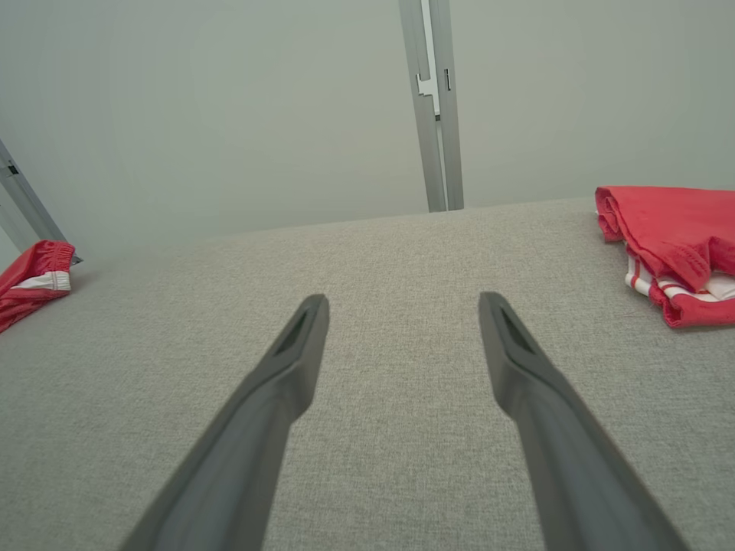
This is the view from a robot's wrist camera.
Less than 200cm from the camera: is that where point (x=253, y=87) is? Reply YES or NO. YES
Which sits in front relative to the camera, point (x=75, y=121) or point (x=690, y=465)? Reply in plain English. Point (x=690, y=465) is closer to the camera.
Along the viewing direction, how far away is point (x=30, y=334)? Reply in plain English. 42.1cm or so.
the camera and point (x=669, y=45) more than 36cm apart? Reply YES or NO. YES
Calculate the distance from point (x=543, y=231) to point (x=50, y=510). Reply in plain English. ~44.1cm
